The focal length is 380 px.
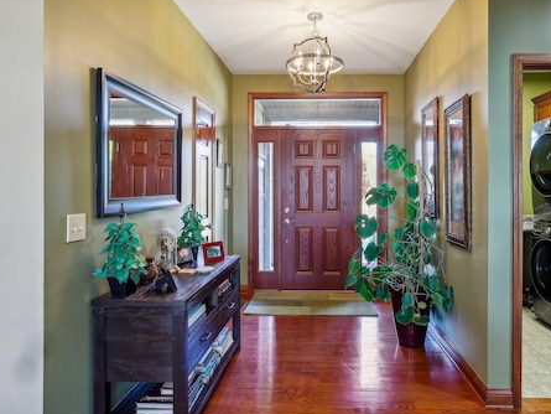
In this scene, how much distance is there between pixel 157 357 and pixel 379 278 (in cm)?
200

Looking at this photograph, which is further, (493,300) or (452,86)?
(452,86)

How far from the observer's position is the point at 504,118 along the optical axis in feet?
7.08

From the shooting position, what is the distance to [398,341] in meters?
3.30

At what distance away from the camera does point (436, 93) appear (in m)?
3.25

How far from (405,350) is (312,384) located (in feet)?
3.15

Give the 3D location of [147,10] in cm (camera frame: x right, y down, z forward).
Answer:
(-82, -129, 257)

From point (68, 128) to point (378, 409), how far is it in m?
2.26

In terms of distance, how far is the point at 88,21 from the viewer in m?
1.96

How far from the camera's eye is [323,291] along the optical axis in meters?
4.93

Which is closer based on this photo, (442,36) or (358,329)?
(442,36)

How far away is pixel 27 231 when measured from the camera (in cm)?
174

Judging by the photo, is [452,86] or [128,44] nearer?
[128,44]

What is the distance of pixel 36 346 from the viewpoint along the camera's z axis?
1.76 metres

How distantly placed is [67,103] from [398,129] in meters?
3.80

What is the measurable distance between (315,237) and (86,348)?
3.27m

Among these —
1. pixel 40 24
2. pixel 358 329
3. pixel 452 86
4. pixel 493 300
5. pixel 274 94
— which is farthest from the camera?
pixel 274 94

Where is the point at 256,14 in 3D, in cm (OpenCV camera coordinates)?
(-14, -158, 311)

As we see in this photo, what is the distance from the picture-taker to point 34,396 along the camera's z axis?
5.81 ft

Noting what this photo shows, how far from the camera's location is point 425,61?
3612 millimetres

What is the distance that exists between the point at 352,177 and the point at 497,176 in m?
2.68

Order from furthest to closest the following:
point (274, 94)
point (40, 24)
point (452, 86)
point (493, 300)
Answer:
point (274, 94), point (452, 86), point (493, 300), point (40, 24)

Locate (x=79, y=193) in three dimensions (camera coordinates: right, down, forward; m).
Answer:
(-0.92, -0.07, 1.95)
